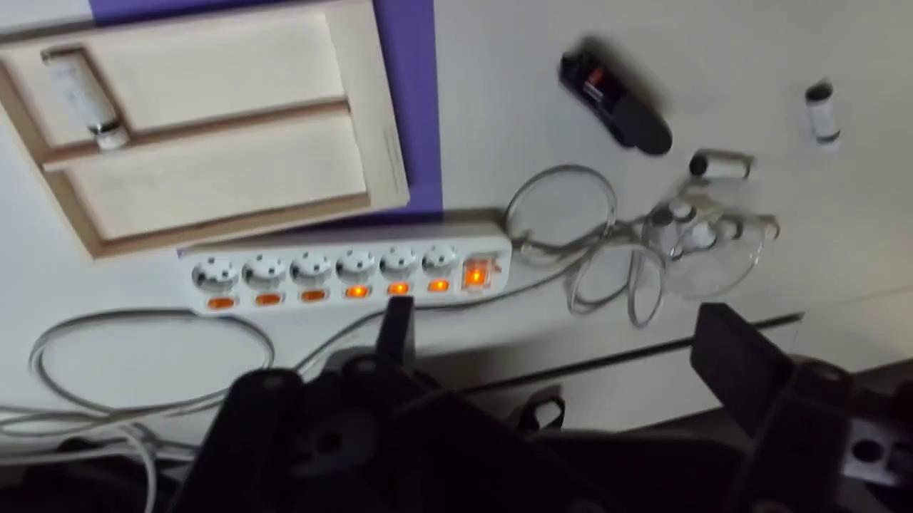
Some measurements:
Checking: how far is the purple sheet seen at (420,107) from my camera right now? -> Approximately 478 mm.
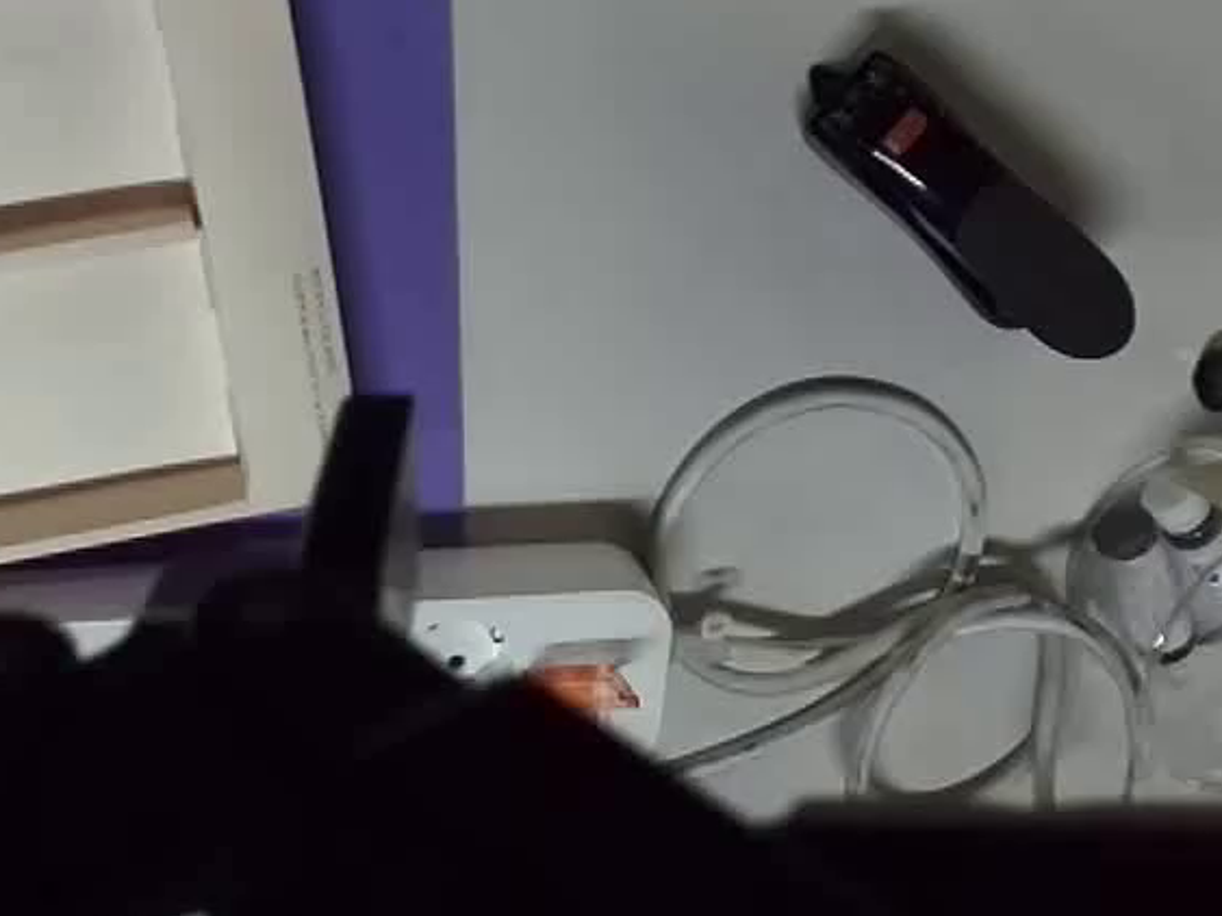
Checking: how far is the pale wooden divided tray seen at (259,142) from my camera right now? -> Approximately 471 mm.
